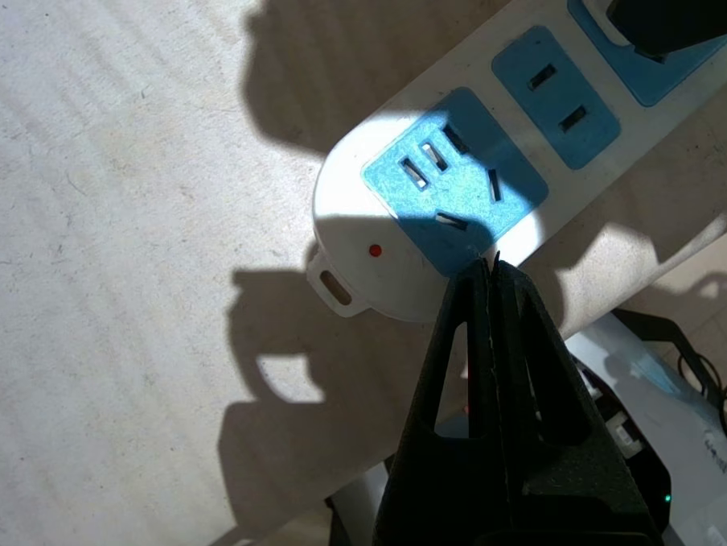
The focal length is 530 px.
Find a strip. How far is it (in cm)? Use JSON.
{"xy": [443, 185], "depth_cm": 14.0}
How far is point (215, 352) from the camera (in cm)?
15.9
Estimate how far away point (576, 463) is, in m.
0.08
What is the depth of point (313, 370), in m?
0.16
